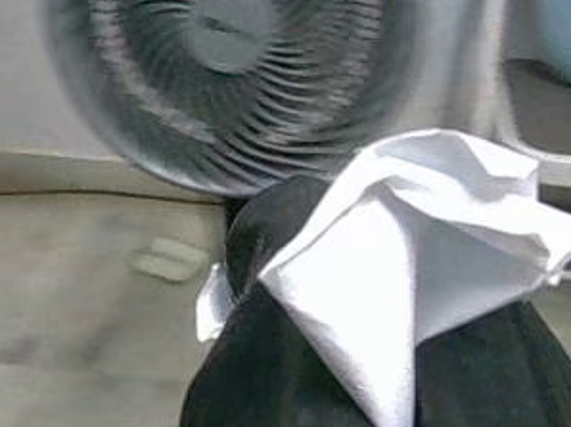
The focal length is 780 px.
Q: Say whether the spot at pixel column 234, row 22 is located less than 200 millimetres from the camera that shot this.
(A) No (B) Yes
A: (A) No
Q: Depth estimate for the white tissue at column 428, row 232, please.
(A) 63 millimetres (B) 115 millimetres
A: (A) 63 millimetres
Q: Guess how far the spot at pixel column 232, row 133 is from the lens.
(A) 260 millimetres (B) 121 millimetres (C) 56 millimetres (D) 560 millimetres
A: (D) 560 millimetres
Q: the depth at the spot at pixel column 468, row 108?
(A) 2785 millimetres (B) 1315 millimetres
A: (B) 1315 millimetres
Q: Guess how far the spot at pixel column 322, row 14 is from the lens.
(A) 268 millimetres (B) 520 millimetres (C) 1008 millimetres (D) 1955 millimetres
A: (B) 520 millimetres
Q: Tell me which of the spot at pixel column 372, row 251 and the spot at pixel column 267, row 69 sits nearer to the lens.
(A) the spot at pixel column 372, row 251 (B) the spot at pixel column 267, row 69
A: (A) the spot at pixel column 372, row 251
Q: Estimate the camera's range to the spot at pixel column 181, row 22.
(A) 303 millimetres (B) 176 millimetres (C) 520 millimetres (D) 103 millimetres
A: (C) 520 millimetres
